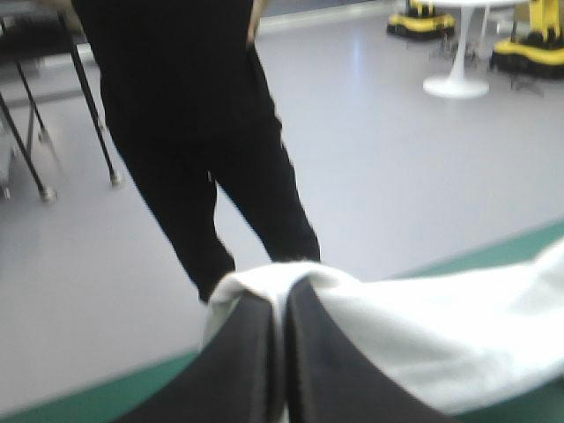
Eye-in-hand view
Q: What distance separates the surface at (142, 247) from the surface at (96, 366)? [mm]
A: Roughly 605 mm.
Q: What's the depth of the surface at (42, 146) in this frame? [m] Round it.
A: The depth is 2.92 m.
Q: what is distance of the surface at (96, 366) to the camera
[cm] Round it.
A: Approximately 143 cm.
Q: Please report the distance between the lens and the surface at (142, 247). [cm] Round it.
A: It's about 195 cm away.
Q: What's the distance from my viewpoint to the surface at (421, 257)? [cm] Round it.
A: 167 cm or so.
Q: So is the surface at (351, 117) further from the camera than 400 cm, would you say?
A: Nope.
